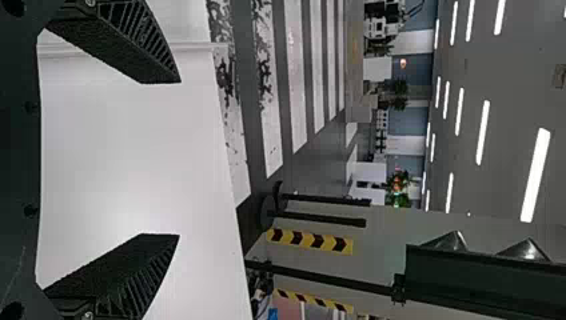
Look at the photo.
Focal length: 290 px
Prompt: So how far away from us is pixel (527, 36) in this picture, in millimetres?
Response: 3889mm or so.

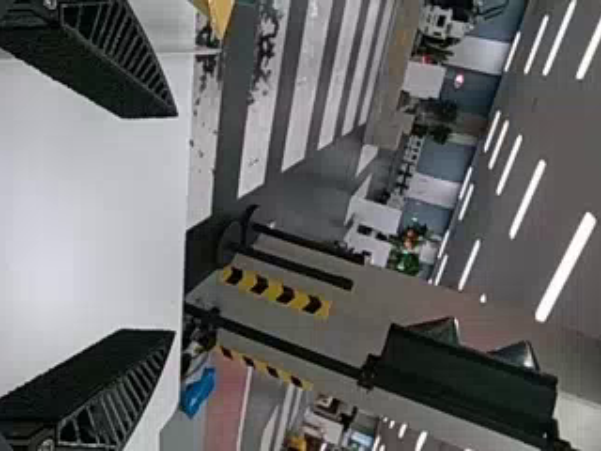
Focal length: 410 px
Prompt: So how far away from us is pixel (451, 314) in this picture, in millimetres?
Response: 2798mm or so.

